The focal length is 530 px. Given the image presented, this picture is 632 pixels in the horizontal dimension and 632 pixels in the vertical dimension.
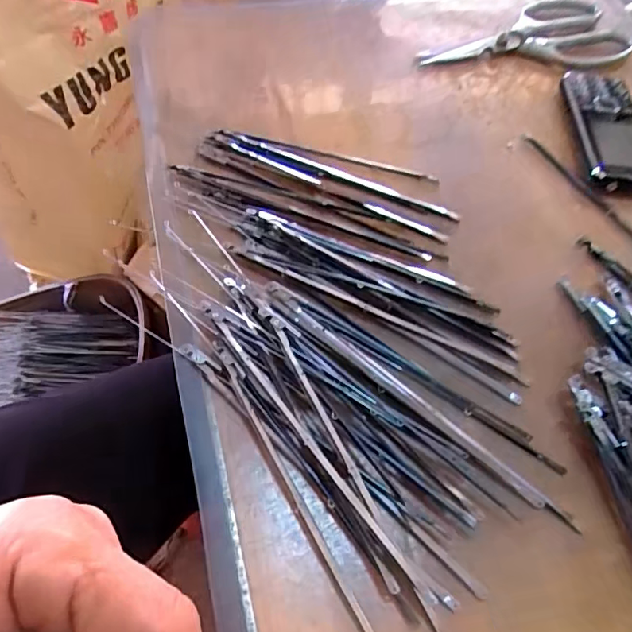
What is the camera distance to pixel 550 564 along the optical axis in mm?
259

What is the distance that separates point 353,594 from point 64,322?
813 mm

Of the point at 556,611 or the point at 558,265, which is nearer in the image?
the point at 556,611

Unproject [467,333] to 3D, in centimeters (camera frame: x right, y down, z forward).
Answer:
(9.1, 1.1, 32.1)

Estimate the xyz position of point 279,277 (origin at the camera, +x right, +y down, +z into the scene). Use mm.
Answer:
(-23, -24, 327)

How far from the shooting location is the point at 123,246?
90.4 centimetres

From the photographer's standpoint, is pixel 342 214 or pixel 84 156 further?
pixel 84 156

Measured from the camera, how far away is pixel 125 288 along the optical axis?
2.938 feet

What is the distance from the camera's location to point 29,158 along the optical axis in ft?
2.444

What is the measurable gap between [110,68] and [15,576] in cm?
70.6

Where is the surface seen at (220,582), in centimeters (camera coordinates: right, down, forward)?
(-4.5, 12.5, 23.9)

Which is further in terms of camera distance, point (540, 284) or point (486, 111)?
point (486, 111)

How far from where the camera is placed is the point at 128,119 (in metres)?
0.770

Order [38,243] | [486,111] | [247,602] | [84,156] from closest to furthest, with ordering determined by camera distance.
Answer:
1. [247,602]
2. [486,111]
3. [84,156]
4. [38,243]

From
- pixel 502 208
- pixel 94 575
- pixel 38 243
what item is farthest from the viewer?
pixel 38 243

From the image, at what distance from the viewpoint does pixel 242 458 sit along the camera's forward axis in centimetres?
27.0

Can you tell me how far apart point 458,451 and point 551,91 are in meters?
0.339

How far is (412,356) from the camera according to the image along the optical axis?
31.1 centimetres

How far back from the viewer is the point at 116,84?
0.711 metres

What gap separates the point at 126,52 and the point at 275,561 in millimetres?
685

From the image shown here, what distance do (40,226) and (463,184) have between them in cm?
79.7

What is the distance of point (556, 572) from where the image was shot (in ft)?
0.845

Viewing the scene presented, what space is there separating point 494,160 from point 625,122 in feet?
0.360
